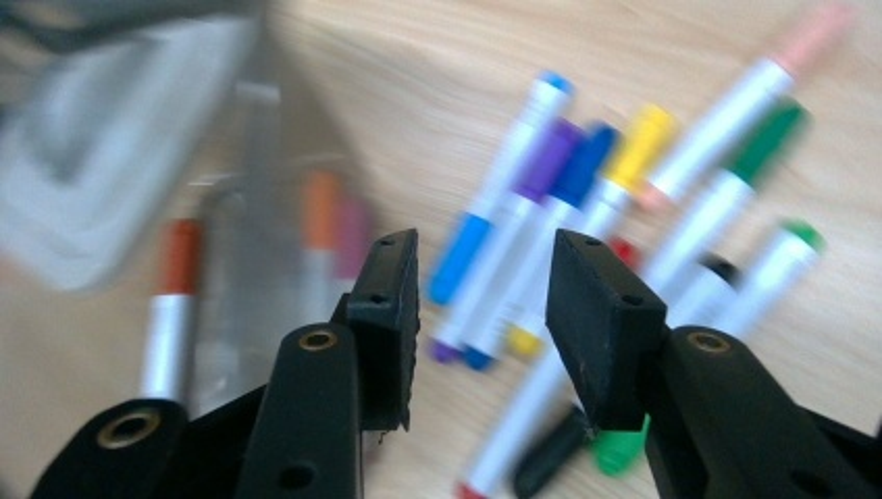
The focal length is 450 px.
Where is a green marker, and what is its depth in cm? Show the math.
Position in the image: (762, 140)
Opposite edges: (709, 186), (741, 209)
Size in pixels = √((741 − 709)² + (209 − 186)²) = 39 px
Actual size ≈ 1.7 cm
Depth = focal length × actual size / size in pixels = 450 × 1.7 / 39 = 19.6 cm
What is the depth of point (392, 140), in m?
0.267
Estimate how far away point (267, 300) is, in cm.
25.8
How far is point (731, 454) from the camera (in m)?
0.050
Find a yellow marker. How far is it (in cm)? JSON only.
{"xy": [633, 140], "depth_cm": 21.5}
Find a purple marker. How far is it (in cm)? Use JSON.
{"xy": [546, 169], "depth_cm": 22.2}
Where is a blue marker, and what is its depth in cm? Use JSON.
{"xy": [489, 219], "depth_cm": 22.4}
